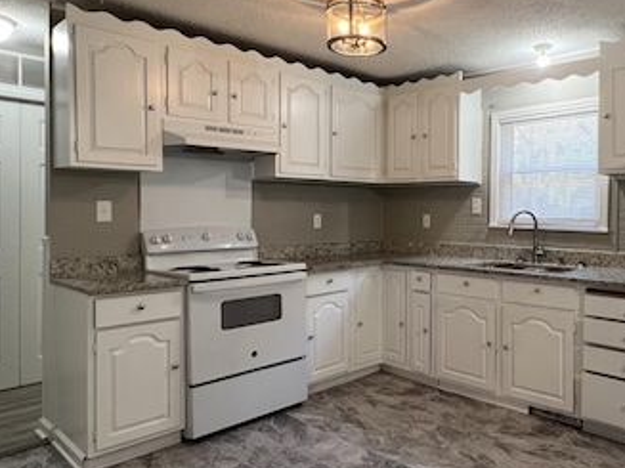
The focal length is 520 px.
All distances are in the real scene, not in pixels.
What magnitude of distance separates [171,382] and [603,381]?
228 cm

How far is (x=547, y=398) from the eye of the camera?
287 cm

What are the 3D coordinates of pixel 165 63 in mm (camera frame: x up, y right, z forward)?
(944, -770, 3112)

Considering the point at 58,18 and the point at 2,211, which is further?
the point at 2,211

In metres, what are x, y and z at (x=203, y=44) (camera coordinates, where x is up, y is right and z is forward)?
(1.10, -0.59, 3.22)

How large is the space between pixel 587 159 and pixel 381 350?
6.66 feet

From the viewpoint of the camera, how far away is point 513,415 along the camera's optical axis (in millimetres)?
3031

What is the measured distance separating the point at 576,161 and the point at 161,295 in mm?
2671

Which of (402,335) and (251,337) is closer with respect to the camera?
(251,337)

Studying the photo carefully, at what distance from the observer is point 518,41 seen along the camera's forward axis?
3013 millimetres

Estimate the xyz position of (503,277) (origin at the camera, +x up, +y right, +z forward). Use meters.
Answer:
(-0.27, 1.19, 3.08)

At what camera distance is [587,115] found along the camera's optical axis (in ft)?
10.6

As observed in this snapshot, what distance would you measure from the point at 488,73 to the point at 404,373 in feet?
7.54

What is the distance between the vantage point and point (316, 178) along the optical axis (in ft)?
12.4

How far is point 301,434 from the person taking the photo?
3.00 meters

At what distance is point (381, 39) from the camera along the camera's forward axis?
228 cm

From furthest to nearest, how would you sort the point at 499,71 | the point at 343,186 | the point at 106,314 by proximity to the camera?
the point at 343,186, the point at 499,71, the point at 106,314

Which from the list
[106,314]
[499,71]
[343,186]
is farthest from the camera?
[343,186]

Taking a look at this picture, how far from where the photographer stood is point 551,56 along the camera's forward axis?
319cm

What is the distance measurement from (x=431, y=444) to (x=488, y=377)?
0.69 m

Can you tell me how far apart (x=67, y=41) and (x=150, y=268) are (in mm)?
1291

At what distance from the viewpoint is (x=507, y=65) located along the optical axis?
351 centimetres
